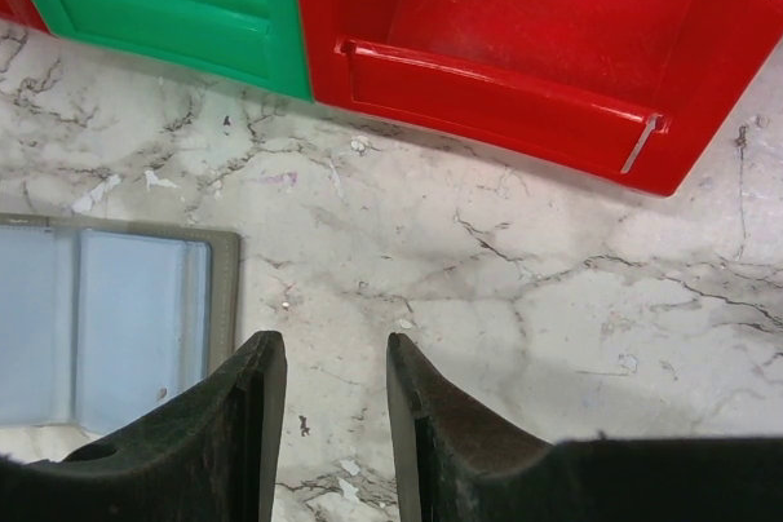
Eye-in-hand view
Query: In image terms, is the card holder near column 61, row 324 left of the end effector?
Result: yes
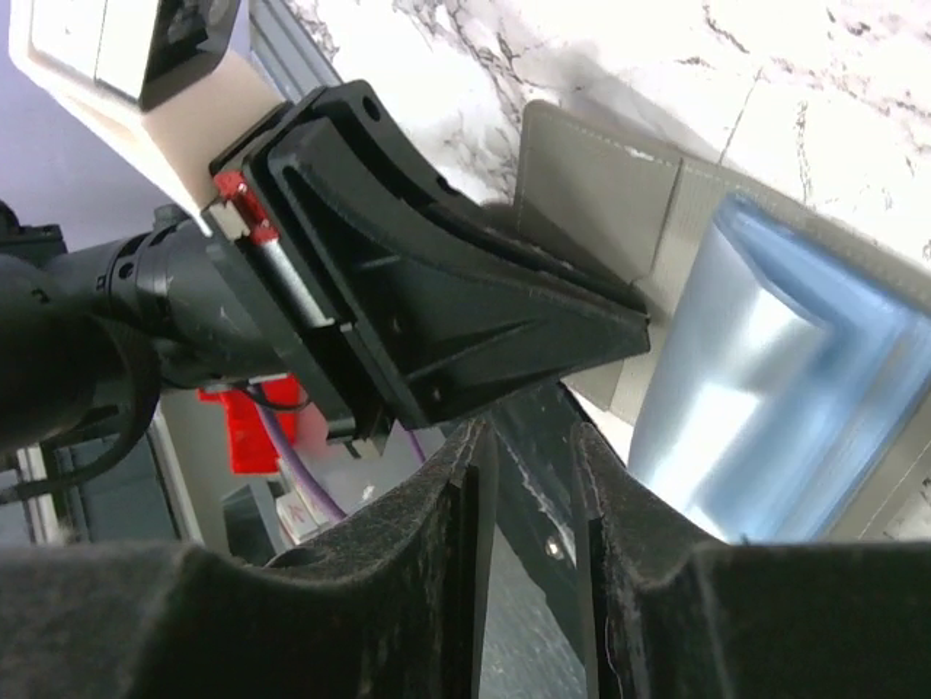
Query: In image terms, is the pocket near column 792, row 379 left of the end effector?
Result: no
